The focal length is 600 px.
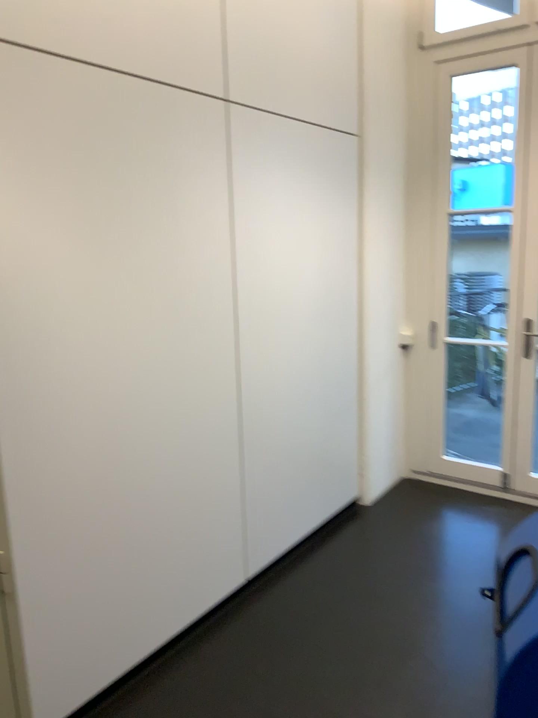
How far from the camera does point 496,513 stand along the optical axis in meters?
3.47

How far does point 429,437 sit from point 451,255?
146cm

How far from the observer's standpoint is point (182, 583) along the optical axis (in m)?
2.45

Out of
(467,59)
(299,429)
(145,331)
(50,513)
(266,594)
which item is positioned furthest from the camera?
(467,59)

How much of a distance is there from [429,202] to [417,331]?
0.79 metres

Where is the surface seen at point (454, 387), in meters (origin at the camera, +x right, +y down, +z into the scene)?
(1.33, 0.26, 4.26)

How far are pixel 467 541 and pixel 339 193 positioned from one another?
1964mm

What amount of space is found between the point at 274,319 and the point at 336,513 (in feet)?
4.06

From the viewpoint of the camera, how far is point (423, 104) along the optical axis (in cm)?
352

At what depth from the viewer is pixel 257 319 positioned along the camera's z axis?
8.84ft

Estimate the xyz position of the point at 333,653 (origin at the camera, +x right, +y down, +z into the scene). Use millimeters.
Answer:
(253, 1166, 2297)

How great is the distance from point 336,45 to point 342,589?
105 inches

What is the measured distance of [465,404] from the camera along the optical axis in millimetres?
4273

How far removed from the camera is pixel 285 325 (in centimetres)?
287

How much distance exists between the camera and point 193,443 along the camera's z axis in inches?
95.0

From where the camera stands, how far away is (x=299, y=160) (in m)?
2.86

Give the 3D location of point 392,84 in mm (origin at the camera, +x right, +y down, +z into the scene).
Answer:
(738, -1580, 3527)

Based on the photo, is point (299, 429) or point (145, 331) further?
point (299, 429)

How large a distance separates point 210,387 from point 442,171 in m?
2.11

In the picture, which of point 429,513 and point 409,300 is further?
point 409,300

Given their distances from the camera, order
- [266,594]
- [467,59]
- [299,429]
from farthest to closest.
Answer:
[467,59]
[299,429]
[266,594]

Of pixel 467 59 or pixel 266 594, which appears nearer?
pixel 266 594

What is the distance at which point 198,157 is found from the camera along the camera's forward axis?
2305 millimetres
